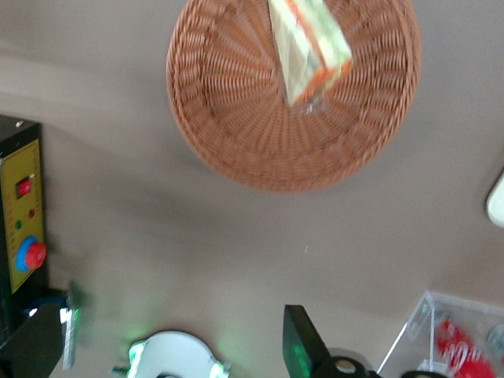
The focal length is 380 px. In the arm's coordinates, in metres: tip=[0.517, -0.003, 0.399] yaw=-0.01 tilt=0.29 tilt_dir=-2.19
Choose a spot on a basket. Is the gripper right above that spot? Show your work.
Basket: pixel (234, 117)
Where the gripper would land: (240, 117)
Error right in the image ~ -0.009 m
Error up in the image ~ 0.001 m
Image right, in the arm's axes = (cos(yaw), sin(yaw)) = (cos(-0.01), sin(-0.01)) = (1.000, -0.010)
Image up, in the arm's axes = (-sin(yaw), cos(yaw)) = (0.010, 1.000)
Move = error right * image right + error up * image up = -0.009 * (1.000, -0.010) + 0.001 * (0.010, 1.000) = (-0.009, 0.001) m
Target = tip + move = (0.517, -0.003) + (-0.009, 0.001) = (0.508, -0.002) m
Length of the move = sqrt((-0.009)**2 + 0.001**2) = 0.009 m
Lined up (within 0.02 m)? 0.009 < 0.02, so yes
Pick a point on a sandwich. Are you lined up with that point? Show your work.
Sandwich: pixel (314, 51)
Where the gripper would land: (240, 117)
Error right in the image ~ 0.078 m
Error up in the image ~ 0.092 m
Image right, in the arm's axes = (cos(yaw), sin(yaw)) = (cos(-0.01), sin(-0.01)) = (1.000, -0.010)
Image up, in the arm's axes = (-sin(yaw), cos(yaw)) = (0.010, 1.000)
Move = error right * image right + error up * image up = 0.078 * (1.000, -0.010) + 0.092 * (0.010, 1.000) = (0.079, 0.091) m
Target = tip + move = (0.517, -0.003) + (0.079, 0.091) = (0.596, 0.088) m
Length of the move = sqrt(0.079**2 + 0.091**2) = 0.121 m
Lined up (within 0.02 m)? 0.121 >= 0.02, so no
